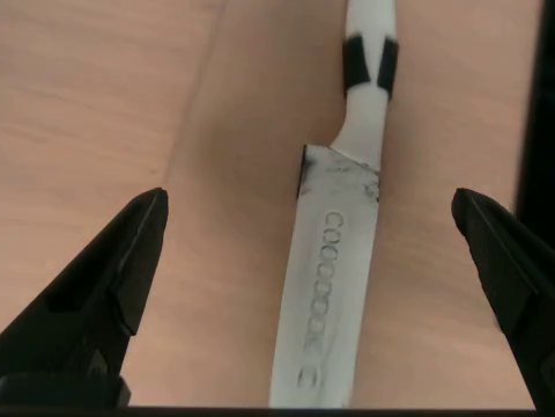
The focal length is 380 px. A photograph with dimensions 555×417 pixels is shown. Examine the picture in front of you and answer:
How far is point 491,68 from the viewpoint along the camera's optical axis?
9.98 inches

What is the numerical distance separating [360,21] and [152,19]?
138 millimetres

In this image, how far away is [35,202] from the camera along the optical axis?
0.741 feet

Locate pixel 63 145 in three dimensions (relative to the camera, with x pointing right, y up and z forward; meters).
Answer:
(-0.132, 0.039, 0.234)

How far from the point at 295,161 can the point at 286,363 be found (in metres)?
0.117

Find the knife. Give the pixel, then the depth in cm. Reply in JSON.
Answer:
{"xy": [320, 289], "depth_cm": 20.7}

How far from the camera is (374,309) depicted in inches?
8.57

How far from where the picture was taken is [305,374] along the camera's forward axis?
0.201 metres

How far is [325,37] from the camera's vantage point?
25.6cm

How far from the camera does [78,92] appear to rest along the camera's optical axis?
0.242m

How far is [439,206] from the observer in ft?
0.759

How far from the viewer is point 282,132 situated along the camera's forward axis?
0.240 metres

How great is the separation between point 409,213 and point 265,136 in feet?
0.333

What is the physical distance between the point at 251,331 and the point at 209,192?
85 mm

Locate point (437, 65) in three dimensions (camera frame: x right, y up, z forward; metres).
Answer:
(0.108, 0.097, 0.253)
